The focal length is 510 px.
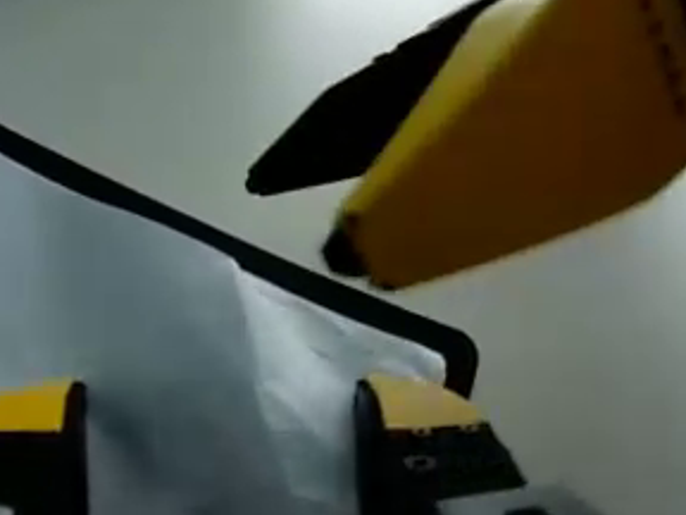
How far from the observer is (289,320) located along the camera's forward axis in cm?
14.2

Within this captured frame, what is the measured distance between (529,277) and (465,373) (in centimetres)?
5.1

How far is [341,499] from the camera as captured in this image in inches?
4.30

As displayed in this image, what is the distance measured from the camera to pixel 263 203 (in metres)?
0.183

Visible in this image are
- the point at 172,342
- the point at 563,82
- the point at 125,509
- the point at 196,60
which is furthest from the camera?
the point at 196,60

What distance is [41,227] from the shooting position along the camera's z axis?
144mm

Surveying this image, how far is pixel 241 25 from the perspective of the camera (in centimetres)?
26.7

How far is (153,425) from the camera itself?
0.114 m

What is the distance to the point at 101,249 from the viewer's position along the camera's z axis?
0.470 feet

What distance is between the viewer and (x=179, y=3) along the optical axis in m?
0.276

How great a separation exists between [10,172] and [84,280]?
0.214 ft

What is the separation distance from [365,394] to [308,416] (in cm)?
1.5

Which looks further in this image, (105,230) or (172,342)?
(105,230)

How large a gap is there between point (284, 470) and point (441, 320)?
0.075 meters

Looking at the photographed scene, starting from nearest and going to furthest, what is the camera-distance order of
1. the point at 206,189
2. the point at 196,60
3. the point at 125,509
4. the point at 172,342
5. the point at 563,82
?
1. the point at 563,82
2. the point at 125,509
3. the point at 172,342
4. the point at 206,189
5. the point at 196,60

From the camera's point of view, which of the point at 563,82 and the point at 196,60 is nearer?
the point at 563,82

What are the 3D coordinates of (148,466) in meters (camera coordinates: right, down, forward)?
(-0.043, 0.052, 0.107)

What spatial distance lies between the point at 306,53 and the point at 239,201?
11.9 cm

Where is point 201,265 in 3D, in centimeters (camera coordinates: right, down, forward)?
(-4.1, 0.3, 14.4)

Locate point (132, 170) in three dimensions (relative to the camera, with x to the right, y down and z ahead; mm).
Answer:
(-82, -33, 181)

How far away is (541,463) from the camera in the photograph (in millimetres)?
138

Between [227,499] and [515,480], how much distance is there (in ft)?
0.214

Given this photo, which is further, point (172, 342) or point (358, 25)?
point (358, 25)
